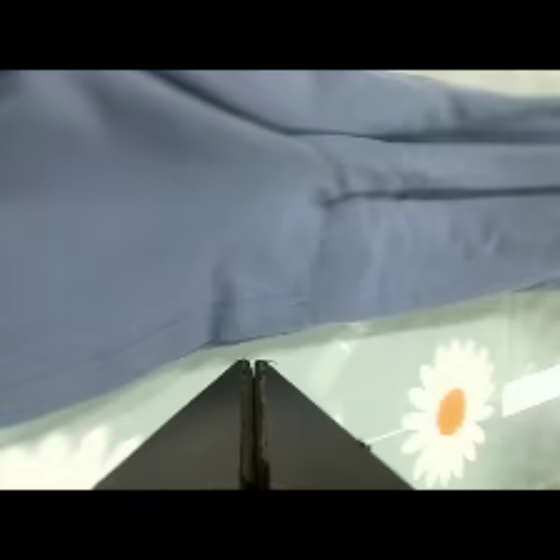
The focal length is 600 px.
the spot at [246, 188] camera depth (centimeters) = 33.0
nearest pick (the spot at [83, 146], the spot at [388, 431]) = spot at [83, 146]
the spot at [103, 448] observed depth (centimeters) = 29.6
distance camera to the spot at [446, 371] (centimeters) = 46.3
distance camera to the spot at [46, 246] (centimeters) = 26.7
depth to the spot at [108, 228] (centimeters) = 28.4
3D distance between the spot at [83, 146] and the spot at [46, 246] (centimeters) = 4.8
